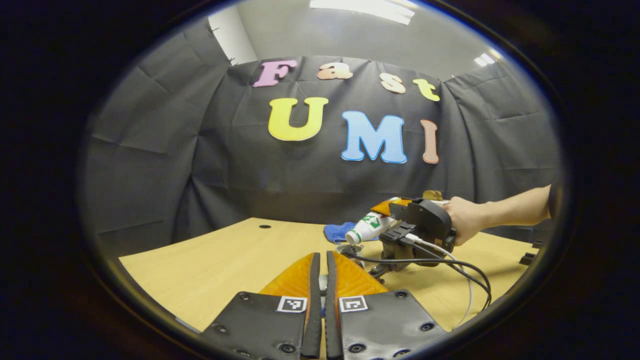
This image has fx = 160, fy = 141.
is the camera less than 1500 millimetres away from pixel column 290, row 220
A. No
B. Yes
B
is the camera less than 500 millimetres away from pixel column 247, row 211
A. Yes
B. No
B
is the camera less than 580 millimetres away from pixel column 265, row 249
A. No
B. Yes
B
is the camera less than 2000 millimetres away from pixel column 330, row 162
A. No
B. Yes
B
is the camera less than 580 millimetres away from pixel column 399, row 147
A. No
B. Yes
A
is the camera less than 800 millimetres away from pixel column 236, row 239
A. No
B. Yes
B
